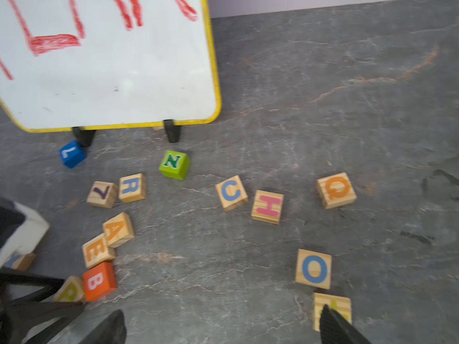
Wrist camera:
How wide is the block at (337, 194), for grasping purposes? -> 3.3 centimeters.
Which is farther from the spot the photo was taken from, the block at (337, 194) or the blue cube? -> The blue cube.
